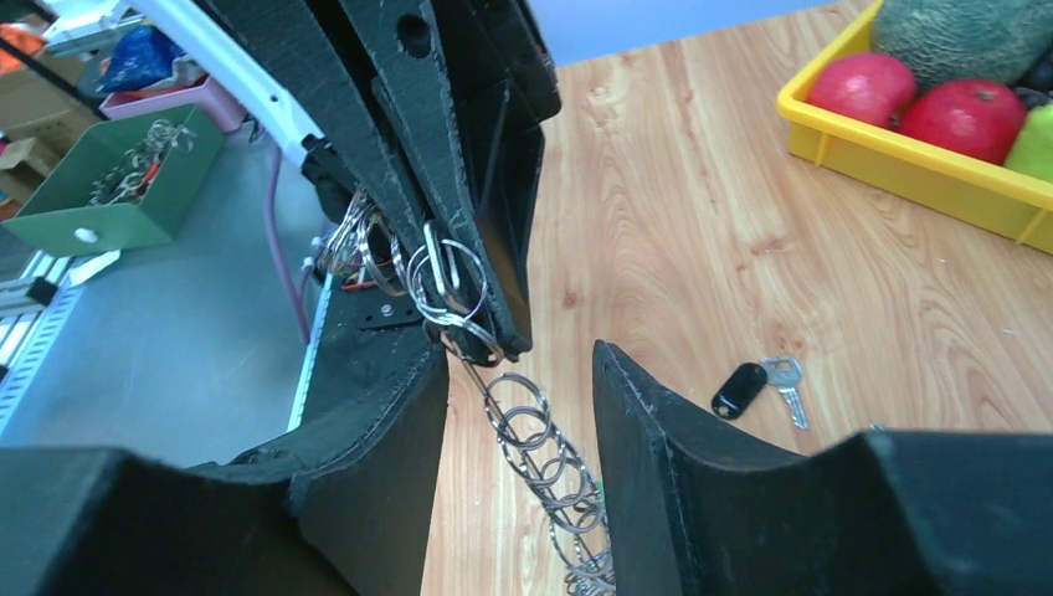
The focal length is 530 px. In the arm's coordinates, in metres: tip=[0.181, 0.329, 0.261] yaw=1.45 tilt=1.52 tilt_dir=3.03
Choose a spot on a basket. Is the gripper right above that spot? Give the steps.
Basket: pixel (1000, 199)
Where the gripper would land: (499, 359)
Offset right in the image ~ 0.302 m
Offset up in the image ~ 0.199 m
Image right, in the arm's axes = (cos(yaw), sin(yaw)) = (cos(1.45), sin(1.45)) = (0.121, 0.993)
Image up, in the arm's axes = (-sin(yaw), cos(yaw)) = (-0.993, 0.121)
Move = offset right * image right + offset up * image up = 0.302 * (0.121, 0.993) + 0.199 * (-0.993, 0.121) = (-0.161, 0.324) m
Target = tip + move = (0.181, 0.329) + (-0.161, 0.324) = (0.020, 0.653) m
Length of the move = sqrt((-0.161)**2 + 0.324**2) = 0.362 m
Lined up (within 0.02 m)? 0.362 >= 0.02, so no
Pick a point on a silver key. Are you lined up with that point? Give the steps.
Silver key: pixel (784, 366)
Where the gripper would land: (499, 359)
Offset right in the image ~ 0.144 m
Offset up in the image ~ 0.111 m
Image right, in the arm's axes = (cos(yaw), sin(yaw)) = (cos(1.45), sin(1.45)) = (0.121, 0.993)
Image up, in the arm's axes = (-sin(yaw), cos(yaw)) = (-0.993, 0.121)
Move = offset right * image right + offset up * image up = 0.144 * (0.121, 0.993) + 0.111 * (-0.993, 0.121) = (-0.093, 0.156) m
Target = tip + move = (0.181, 0.329) + (-0.093, 0.156) = (0.088, 0.485) m
Length of the move = sqrt((-0.093)**2 + 0.156**2) = 0.182 m
Lined up (within 0.02 m)? 0.182 >= 0.02, so no
